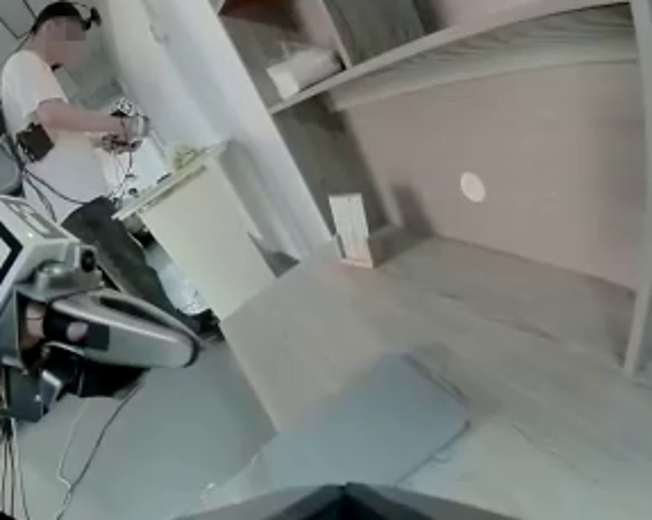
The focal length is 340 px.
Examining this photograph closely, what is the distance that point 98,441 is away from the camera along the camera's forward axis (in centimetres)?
145.9

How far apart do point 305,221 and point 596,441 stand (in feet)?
3.816

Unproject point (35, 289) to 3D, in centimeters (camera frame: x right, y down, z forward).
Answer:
(-19.5, 1.2, 19.3)

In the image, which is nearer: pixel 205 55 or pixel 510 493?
pixel 510 493

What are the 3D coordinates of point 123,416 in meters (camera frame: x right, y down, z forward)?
(-1.083, 0.786, 1.547)

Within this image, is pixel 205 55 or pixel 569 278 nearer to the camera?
pixel 569 278

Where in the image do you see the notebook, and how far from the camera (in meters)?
(360, 423), 0.372 meters

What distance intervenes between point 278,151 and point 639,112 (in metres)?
0.987

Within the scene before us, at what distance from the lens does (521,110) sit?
1.233 feet

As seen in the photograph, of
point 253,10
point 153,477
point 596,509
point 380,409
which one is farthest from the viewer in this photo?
point 153,477

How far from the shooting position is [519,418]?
11.55 inches

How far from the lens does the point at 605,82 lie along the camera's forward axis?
0.271 meters

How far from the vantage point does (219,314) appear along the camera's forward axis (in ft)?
4.323

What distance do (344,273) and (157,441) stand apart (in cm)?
120.6

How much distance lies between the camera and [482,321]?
0.431 metres

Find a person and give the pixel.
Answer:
[53, 98]

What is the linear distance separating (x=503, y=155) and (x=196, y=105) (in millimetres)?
1637

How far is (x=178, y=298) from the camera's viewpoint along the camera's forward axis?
2.565 m

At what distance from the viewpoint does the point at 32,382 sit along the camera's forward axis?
19.6cm
